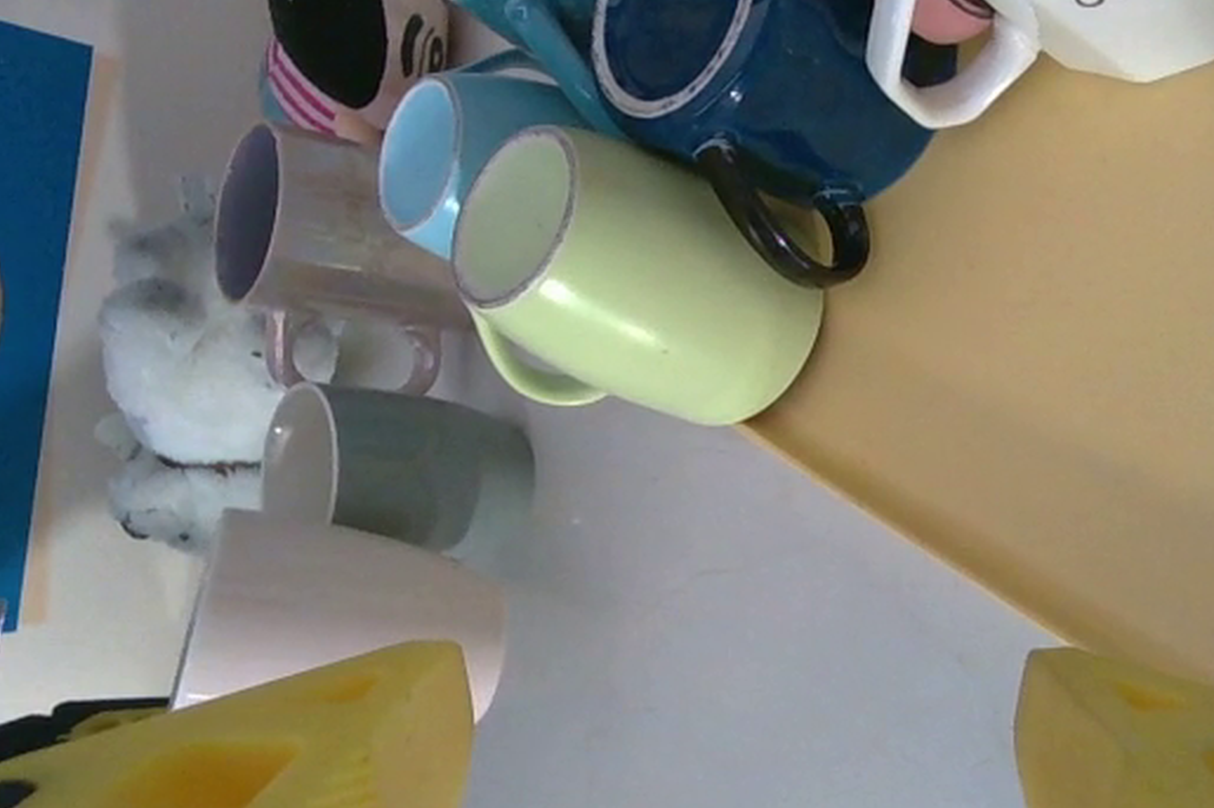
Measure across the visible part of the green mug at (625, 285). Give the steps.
Real size ≈ 12.1 cm
Endpoints: (455, 229), (813, 348)
Size in the image = √((813 - 455)² + (348 - 229)²) = 377 px
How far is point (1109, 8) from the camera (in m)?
0.211
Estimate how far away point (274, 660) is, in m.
0.305
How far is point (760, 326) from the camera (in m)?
0.296
